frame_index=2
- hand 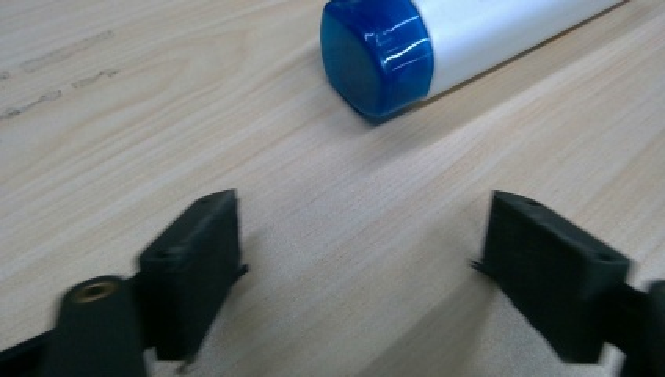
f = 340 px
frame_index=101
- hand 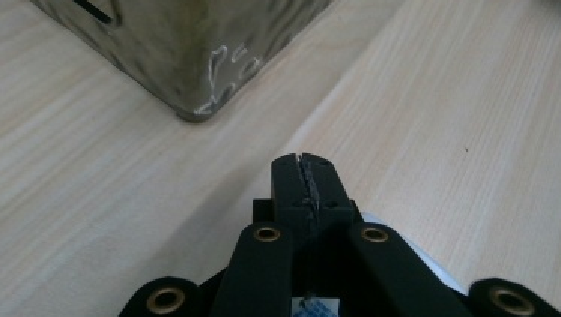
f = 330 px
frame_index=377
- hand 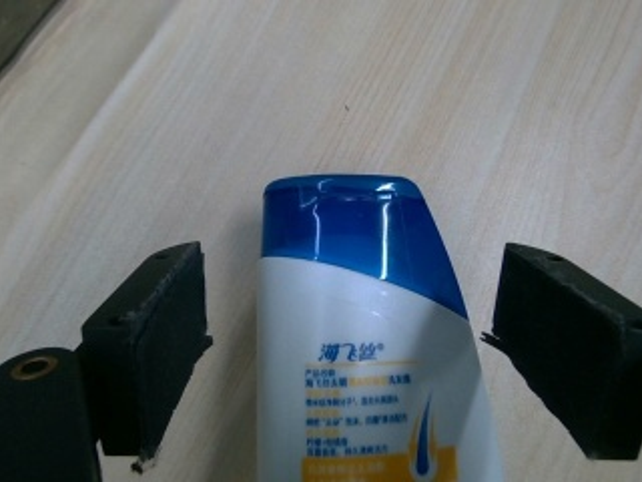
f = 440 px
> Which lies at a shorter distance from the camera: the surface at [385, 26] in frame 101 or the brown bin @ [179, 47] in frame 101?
Closer: the brown bin @ [179, 47] in frame 101
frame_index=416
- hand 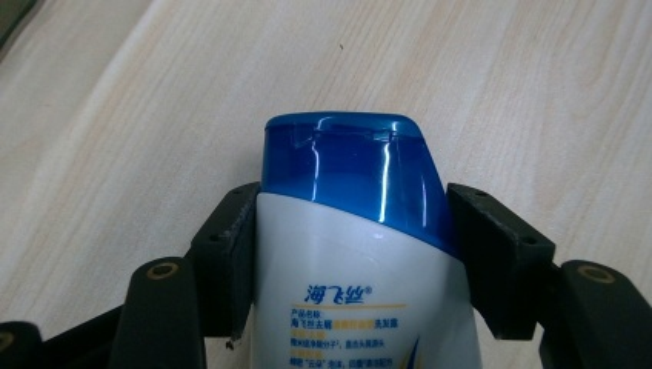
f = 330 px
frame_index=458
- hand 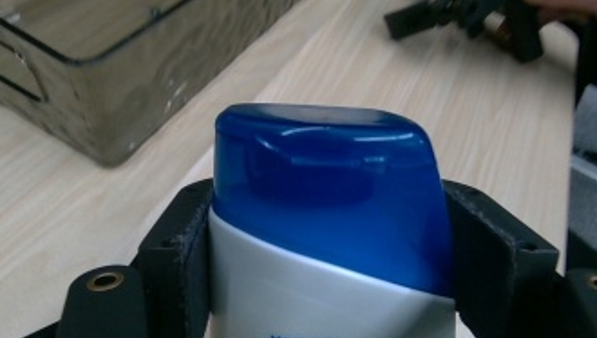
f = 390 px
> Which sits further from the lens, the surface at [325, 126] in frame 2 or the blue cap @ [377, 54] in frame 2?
My answer is the surface at [325, 126] in frame 2.
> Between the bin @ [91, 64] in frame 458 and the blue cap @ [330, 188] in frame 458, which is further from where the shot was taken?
the bin
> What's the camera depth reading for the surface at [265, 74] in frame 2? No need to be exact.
Roughly 146 mm.
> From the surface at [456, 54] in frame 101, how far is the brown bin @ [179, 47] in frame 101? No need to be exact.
About 161 mm, straight-line.
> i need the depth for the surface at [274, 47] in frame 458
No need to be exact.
That's 312 mm.
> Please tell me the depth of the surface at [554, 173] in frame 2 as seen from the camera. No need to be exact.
I'd estimate 123 mm.
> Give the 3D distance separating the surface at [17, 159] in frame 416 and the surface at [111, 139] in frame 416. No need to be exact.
Estimated: 31 mm.
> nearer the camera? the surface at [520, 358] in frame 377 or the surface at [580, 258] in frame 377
That would be the surface at [520, 358] in frame 377.
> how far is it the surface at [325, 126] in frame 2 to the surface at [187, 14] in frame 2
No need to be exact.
It's about 97 mm.
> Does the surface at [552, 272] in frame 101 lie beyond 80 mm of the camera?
yes
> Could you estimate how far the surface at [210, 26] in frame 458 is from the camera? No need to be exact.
235 mm.
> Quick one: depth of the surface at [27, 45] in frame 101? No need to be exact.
The surface at [27, 45] in frame 101 sits about 140 mm away.
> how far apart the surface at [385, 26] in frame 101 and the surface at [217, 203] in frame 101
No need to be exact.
I'd say 140 mm.
